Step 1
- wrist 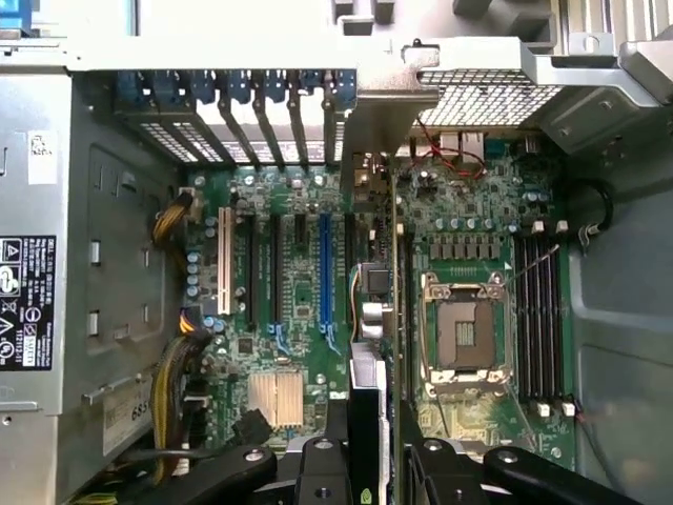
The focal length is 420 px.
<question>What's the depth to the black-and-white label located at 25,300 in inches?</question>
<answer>7.7 inches.</answer>
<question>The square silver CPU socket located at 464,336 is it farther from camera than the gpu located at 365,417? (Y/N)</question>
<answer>Y.</answer>
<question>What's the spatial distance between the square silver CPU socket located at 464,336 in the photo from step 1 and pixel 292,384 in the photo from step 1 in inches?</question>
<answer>5.8 inches.</answer>
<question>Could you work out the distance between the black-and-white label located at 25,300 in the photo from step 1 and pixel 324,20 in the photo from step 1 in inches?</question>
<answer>13.0 inches.</answer>
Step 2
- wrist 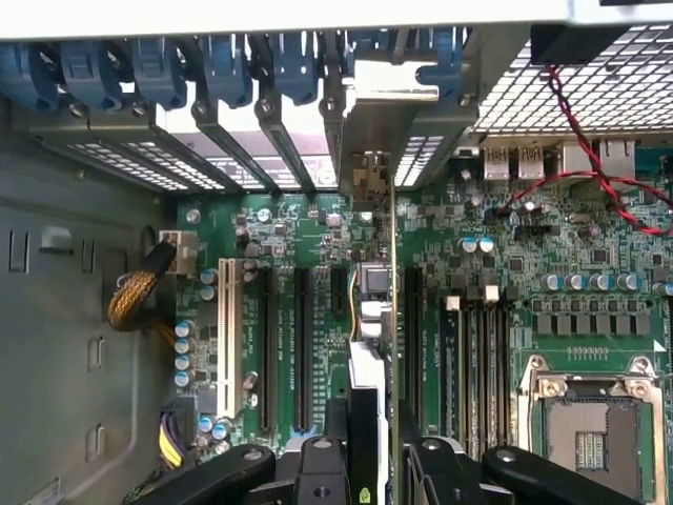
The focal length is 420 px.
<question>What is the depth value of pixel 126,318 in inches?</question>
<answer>6.9 inches.</answer>
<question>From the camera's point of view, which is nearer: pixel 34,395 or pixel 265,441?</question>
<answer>Pixel 34,395.</answer>
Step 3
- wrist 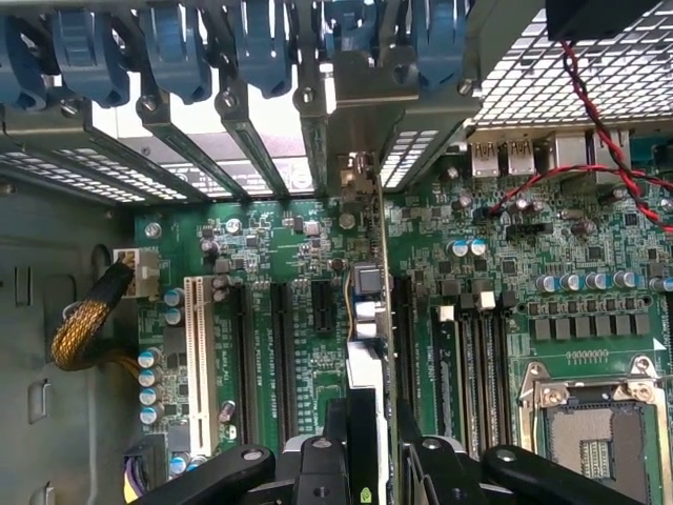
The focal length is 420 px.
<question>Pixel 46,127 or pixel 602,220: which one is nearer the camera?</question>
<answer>Pixel 46,127.</answer>
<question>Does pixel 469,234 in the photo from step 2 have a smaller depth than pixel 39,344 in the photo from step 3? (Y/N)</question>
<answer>N.</answer>
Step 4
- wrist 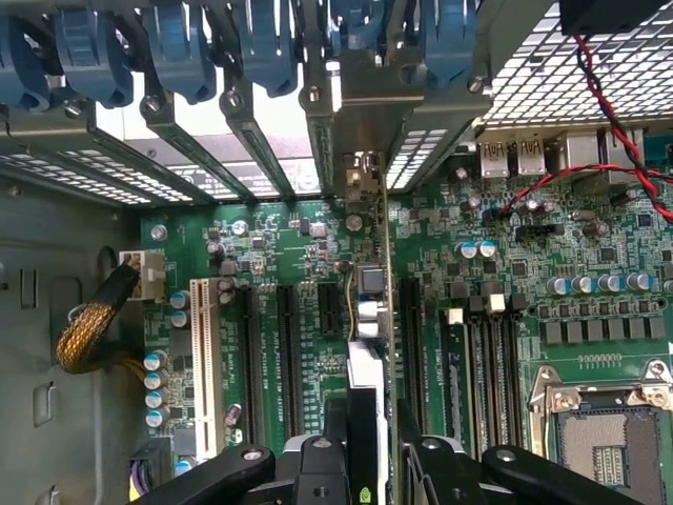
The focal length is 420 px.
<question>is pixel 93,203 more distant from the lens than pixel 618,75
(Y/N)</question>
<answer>Y.</answer>
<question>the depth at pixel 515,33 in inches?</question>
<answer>4.0 inches.</answer>
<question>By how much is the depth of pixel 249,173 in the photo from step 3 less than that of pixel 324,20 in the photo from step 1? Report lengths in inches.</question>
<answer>6.9 inches.</answer>
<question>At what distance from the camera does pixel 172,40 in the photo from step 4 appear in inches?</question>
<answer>3.5 inches.</answer>
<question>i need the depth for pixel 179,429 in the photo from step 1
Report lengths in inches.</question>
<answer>10.5 inches.</answer>
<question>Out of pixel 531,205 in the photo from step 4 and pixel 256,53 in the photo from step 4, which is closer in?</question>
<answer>Pixel 256,53 in the photo from step 4.</answer>
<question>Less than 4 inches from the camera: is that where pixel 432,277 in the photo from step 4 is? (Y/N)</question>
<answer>N.</answer>
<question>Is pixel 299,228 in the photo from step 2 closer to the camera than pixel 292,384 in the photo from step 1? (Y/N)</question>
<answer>Y.</answer>
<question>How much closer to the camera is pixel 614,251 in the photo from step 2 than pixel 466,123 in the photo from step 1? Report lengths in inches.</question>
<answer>3.4 inches.</answer>
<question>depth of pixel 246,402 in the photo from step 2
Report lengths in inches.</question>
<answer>9.2 inches.</answer>
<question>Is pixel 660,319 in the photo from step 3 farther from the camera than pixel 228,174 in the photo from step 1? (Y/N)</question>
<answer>N.</answer>
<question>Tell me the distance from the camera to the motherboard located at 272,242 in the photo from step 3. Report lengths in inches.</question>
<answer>8.5 inches.</answer>
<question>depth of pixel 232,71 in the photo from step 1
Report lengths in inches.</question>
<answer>8.0 inches.</answer>
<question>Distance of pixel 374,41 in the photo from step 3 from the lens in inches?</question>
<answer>3.9 inches.</answer>
